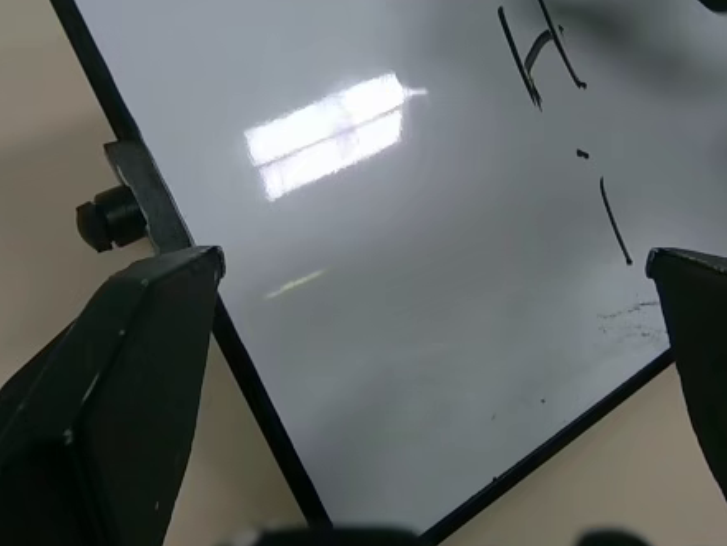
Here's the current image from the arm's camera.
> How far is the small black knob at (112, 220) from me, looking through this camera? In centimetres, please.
12.9 cm
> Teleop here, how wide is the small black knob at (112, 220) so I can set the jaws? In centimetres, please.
1.3 cm
